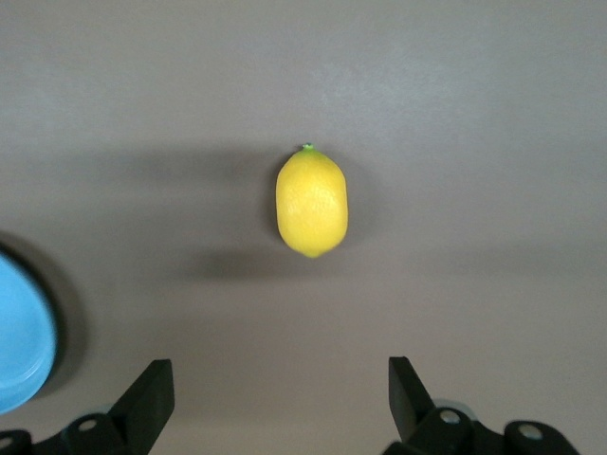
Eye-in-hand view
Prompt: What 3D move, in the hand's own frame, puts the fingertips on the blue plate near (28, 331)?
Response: Left by 10.4 inches, down by 2.6 inches, forward by 7.8 inches.

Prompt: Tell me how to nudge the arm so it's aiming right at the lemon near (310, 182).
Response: Right by 0.6 inches, up by 3.2 inches.

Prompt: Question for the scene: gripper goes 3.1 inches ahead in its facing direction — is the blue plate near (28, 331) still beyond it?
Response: Yep.

